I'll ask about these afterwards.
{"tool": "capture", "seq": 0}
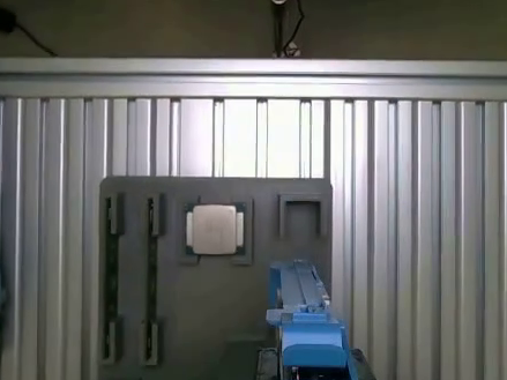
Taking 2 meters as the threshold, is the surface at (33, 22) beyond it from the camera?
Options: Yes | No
No

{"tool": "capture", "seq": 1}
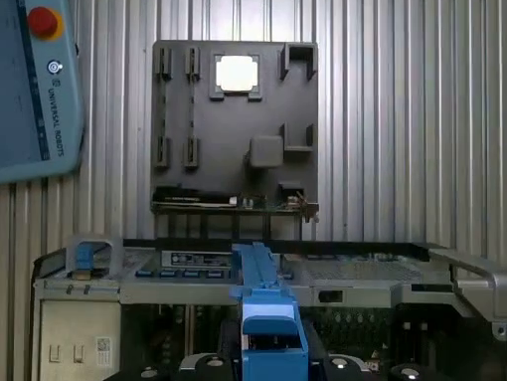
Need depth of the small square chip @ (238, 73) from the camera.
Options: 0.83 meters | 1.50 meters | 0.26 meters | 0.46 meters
0.46 meters

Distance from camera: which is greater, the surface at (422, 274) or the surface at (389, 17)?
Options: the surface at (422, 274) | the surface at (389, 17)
the surface at (389, 17)

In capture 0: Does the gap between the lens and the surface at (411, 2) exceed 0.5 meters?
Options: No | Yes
Yes

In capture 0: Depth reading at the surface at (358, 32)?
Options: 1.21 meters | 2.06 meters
1.21 meters

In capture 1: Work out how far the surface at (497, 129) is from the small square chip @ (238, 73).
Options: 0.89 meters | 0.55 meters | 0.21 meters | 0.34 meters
0.34 meters

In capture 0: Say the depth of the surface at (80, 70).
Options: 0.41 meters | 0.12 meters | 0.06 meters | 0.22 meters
0.41 meters

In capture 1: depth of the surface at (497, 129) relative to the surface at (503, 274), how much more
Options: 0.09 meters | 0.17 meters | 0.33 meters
0.17 meters

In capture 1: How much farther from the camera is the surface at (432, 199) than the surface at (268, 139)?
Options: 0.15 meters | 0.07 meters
0.15 meters

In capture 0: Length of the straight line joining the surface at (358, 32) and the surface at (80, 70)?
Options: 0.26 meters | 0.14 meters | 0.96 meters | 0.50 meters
0.96 meters

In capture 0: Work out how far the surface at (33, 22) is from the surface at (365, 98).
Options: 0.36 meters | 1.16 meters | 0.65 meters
1.16 meters

